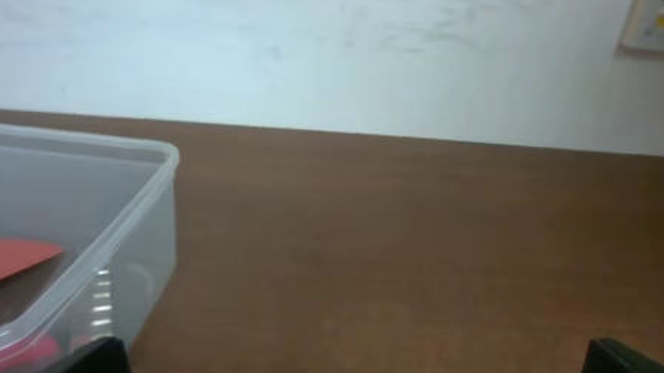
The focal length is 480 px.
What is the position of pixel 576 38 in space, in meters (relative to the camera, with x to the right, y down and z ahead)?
(0.303, -0.183, 0.576)

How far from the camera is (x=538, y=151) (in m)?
0.623

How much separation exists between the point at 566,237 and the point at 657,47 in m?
0.311

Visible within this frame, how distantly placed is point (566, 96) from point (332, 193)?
1.144 ft

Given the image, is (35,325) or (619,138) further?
(619,138)

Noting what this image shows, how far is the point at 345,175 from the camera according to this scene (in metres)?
0.530

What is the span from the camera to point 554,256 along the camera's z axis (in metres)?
0.422

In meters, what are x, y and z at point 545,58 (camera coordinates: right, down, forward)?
(0.270, -0.162, 0.588)

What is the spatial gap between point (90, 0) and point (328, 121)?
1.033 ft

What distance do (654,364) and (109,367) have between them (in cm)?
9.6

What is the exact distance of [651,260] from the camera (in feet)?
1.390

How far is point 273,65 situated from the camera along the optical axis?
0.599 meters

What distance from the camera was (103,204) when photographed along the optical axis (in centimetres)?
36.4

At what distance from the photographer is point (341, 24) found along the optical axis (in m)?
0.575

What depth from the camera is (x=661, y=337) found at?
0.341 metres

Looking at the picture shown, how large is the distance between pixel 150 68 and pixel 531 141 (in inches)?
19.95

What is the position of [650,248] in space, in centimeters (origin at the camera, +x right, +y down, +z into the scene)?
(30.4, 6.0, 44.0)

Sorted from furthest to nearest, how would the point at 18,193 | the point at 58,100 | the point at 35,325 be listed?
1. the point at 58,100
2. the point at 18,193
3. the point at 35,325

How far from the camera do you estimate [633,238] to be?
454mm

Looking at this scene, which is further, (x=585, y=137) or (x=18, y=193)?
(x=585, y=137)

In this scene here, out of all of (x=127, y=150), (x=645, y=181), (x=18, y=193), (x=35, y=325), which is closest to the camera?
(x=35, y=325)

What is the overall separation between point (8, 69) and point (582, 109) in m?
0.738

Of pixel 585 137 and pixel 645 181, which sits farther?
pixel 585 137
